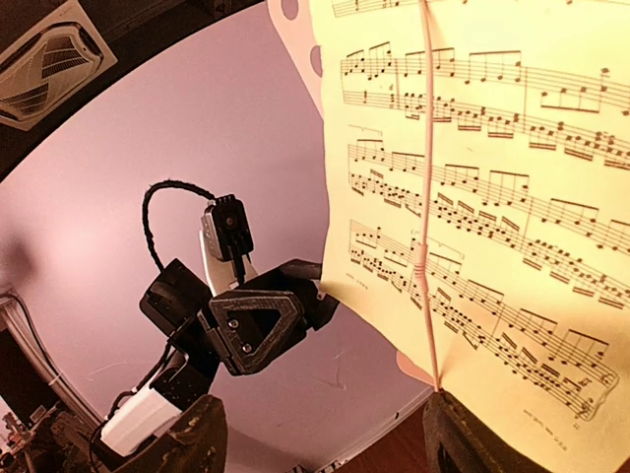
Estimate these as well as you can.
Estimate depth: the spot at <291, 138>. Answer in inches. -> 24.1 inches
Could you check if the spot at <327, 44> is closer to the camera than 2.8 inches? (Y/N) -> N
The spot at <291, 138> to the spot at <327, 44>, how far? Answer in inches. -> 18.4 inches
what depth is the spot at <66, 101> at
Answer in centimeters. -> 177.3 centimeters
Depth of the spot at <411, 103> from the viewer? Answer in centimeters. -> 13.2 centimeters
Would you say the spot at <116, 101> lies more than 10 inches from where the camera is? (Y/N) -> Y
